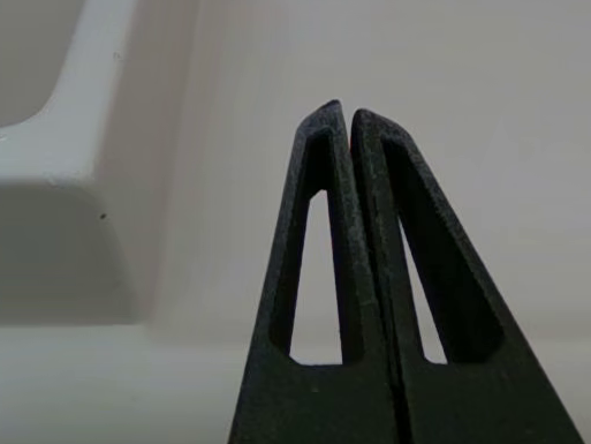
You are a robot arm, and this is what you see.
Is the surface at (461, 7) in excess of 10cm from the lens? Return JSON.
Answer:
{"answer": true}
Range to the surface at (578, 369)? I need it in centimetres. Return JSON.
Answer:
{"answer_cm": 18.9}
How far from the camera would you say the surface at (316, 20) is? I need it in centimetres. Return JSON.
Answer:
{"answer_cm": 29.0}
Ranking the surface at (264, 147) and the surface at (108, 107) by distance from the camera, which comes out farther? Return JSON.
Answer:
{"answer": "surface at (264, 147)"}
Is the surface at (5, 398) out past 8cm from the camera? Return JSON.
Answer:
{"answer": true}
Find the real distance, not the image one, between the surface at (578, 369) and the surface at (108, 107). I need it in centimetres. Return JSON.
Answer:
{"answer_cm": 13.4}
